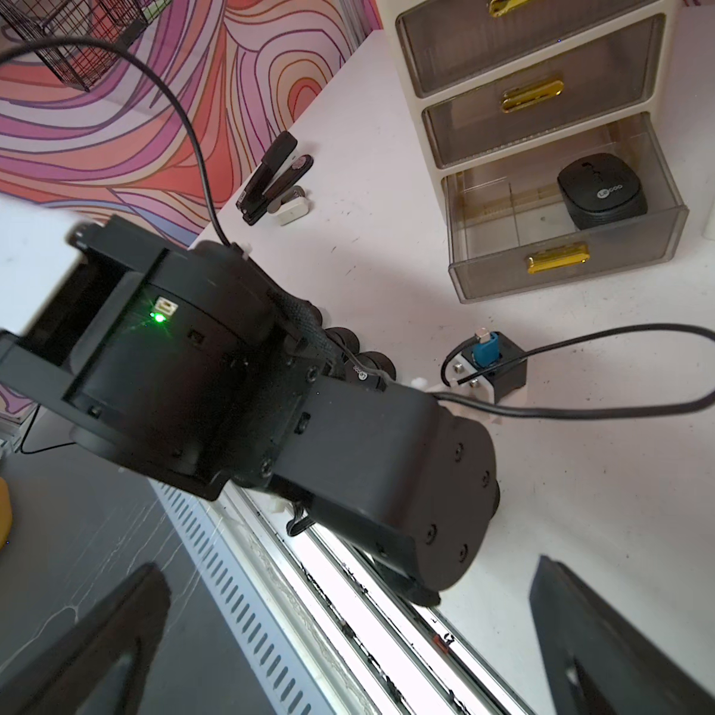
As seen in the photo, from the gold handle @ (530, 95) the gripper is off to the left.
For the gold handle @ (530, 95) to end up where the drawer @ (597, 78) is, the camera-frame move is 6 cm to the right, 1 cm up and 1 cm back.
